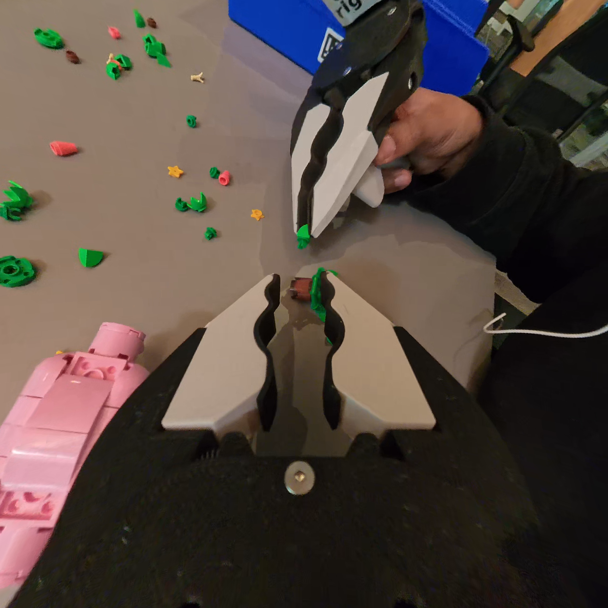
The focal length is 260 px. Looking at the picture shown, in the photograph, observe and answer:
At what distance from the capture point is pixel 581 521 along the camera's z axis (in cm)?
12.8

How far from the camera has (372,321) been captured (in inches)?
3.89

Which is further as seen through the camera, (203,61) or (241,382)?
(203,61)

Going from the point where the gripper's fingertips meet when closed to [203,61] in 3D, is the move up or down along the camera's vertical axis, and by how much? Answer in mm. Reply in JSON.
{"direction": "up", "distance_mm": 222}

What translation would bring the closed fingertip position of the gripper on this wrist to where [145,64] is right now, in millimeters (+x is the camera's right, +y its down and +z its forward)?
(-137, -192, 68)

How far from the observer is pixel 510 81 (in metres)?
1.23

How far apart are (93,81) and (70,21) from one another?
7.2cm

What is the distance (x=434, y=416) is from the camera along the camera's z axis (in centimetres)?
6.6

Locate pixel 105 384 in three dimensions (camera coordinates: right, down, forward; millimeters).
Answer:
(-68, 27, 87)

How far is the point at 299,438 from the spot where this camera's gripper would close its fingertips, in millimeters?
93

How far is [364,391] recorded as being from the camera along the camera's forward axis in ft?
0.24

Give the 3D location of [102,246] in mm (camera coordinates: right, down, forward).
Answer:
(-119, -34, 151)

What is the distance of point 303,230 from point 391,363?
4.07 inches

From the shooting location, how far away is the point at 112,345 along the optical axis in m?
0.10

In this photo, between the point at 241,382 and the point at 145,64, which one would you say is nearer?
the point at 241,382

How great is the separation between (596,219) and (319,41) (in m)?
0.33

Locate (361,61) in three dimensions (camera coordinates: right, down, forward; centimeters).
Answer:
(3.7, -15.4, 16.2)

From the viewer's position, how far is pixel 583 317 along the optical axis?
0.602ft

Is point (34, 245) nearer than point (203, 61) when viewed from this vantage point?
Yes

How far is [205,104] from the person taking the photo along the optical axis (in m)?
0.23

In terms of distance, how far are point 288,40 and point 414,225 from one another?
0.26 m

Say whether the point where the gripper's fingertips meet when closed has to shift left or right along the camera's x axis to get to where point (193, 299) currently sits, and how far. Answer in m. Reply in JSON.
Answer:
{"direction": "left", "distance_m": 0.068}

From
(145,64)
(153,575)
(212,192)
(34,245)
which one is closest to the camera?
(153,575)

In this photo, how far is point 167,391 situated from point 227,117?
25.4 centimetres

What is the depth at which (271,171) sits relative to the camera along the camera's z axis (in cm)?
22.5

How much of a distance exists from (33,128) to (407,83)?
0.23 metres

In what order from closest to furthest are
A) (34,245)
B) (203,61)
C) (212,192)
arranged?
(34,245) < (212,192) < (203,61)
